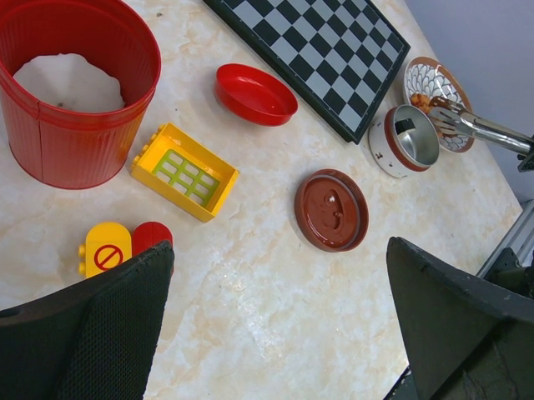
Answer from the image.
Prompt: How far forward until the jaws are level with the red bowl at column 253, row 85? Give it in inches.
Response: 14.2 inches

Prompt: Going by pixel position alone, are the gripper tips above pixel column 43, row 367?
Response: Yes

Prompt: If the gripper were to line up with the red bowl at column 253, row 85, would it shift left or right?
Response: Left

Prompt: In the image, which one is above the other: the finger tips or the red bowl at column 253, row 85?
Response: The red bowl at column 253, row 85

